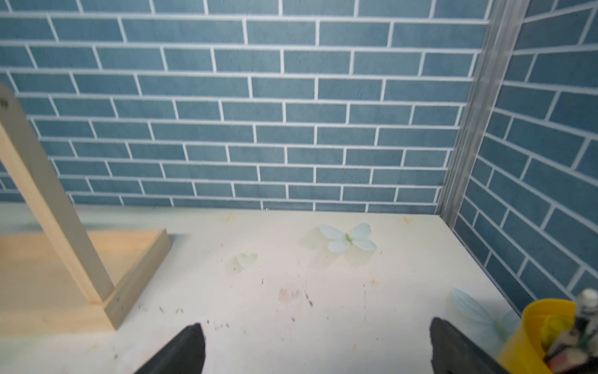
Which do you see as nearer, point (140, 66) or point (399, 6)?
point (399, 6)

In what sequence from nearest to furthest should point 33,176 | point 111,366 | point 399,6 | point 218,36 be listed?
point 33,176
point 111,366
point 399,6
point 218,36

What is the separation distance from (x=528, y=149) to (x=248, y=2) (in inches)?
19.80

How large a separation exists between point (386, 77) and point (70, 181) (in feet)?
2.446

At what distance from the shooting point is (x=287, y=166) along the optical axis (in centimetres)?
52.0

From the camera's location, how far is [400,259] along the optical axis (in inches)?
15.42

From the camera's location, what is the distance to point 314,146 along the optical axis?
494 millimetres

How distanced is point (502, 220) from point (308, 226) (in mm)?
347

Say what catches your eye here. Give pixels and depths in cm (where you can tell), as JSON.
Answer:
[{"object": "stand", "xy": [42, 205], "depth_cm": 23.2}, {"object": "yellow cup", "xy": [536, 339]}]

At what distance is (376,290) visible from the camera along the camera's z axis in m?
0.336

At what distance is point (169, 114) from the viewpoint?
505mm

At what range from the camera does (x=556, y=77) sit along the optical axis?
0.314 m

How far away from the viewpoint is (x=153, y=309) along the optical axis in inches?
12.44

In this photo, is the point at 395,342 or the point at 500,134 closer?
the point at 395,342

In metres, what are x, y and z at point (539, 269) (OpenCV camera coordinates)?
(0.346, 0.110, 0.312)

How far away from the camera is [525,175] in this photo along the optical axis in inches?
13.82

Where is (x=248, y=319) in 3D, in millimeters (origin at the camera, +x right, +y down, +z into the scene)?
(-64, 161, 299)

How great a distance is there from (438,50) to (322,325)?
1.470 feet
